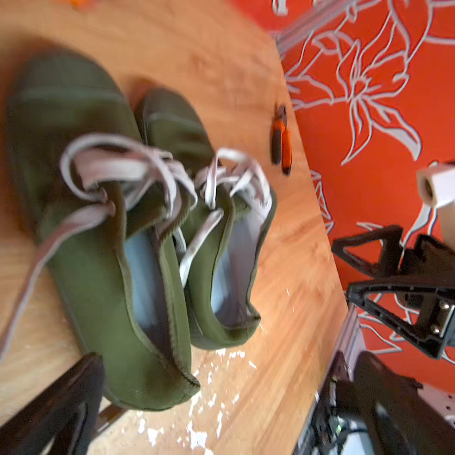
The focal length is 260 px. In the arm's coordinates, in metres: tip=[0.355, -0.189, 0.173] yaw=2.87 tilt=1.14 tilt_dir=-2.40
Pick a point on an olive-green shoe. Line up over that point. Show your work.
Olive-green shoe: pixel (113, 267)
Spot straight below the gripper: (70, 353)
Error right in the picture ~ -0.007 m (as if seen from straight overhead; perspective puts the point's pixel right of the landing spot)
Error up in the picture ~ 0.048 m
Picture right, in the arm's axes = (cos(yaw), sin(yaw)) = (cos(2.87), sin(2.87)) = (-0.963, 0.268)
Picture up, in the arm's axes = (-sin(yaw), cos(yaw)) = (-0.268, -0.963)
Move = error right * picture right + error up * picture up = -0.007 * (-0.963, 0.268) + 0.048 * (-0.268, -0.963) = (-0.006, -0.048) m
Goal = tip + move = (0.355, -0.189) + (-0.006, -0.048) = (0.349, -0.237) m
Length of the move = sqrt((-0.006)**2 + (-0.048)**2) = 0.048 m
Lined up to begin with (within 0.02 m)? 0.048 >= 0.02, so no
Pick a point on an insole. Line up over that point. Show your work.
Insole: pixel (149, 291)
Spot straight below the gripper: (70, 353)
Error right in the picture ~ 0.028 m
Error up in the picture ~ 0.040 m
Picture right, in the arm's axes = (cos(yaw), sin(yaw)) = (cos(2.87), sin(2.87)) = (-0.963, 0.268)
Picture up, in the arm's axes = (-sin(yaw), cos(yaw)) = (-0.268, -0.963)
Move = error right * picture right + error up * picture up = 0.028 * (-0.963, 0.268) + 0.040 * (-0.268, -0.963) = (-0.038, -0.031) m
Goal = tip + move = (0.355, -0.189) + (-0.038, -0.031) = (0.317, -0.220) m
Length of the move = sqrt((-0.038)**2 + (-0.031)**2) = 0.049 m
Lined up to begin with (within 0.02 m)? 0.049 >= 0.02, so no
